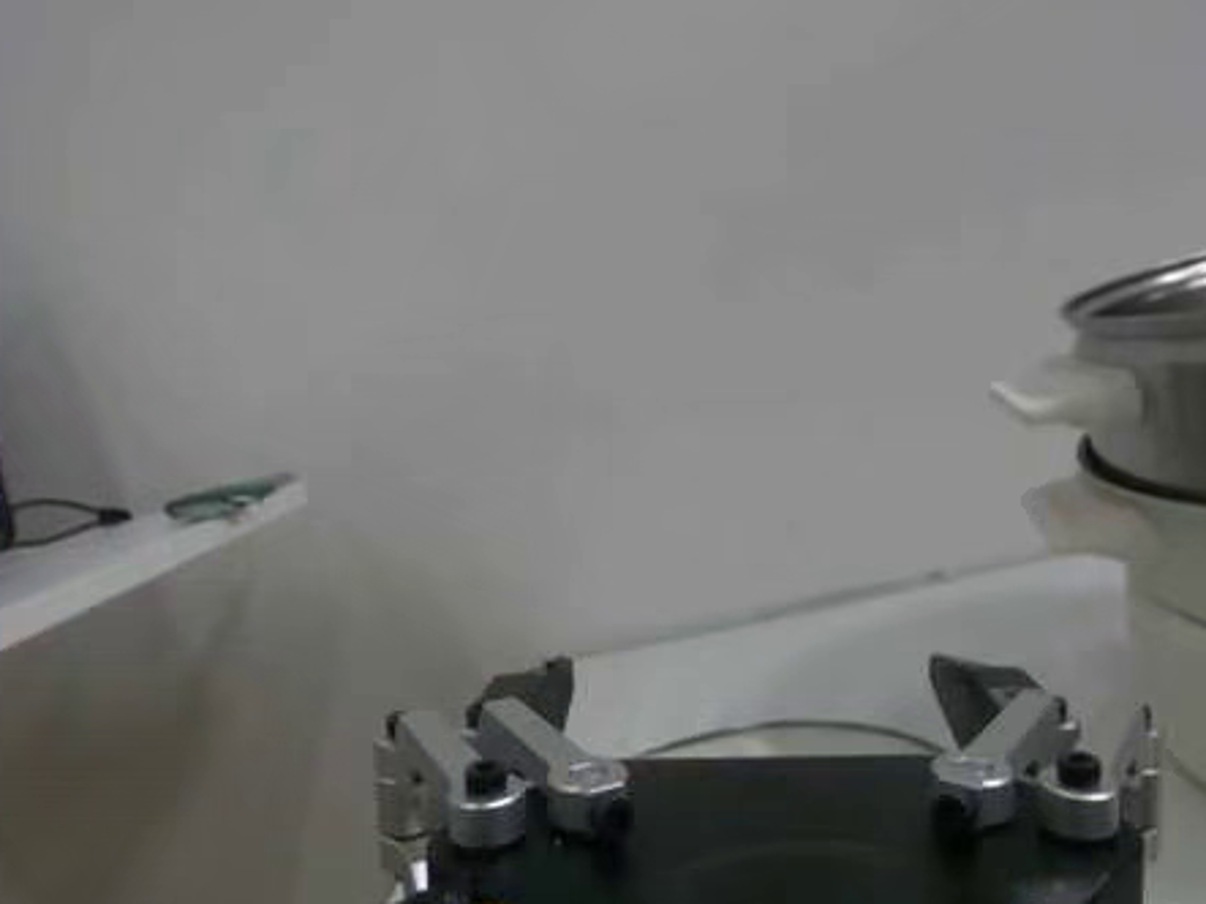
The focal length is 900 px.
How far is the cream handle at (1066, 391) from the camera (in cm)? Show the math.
Actual span: about 6.5 cm
Edges: (995, 384), (1141, 400)
Span in the image = sqrt((1141 - 995)^2 + (400 - 384)^2) = 147 px
Depth = focal length * actual span / span in the image = 900 * 6.5 / 147 = 39.8 cm
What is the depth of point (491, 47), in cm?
66.6
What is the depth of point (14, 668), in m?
0.80
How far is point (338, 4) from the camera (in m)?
0.67
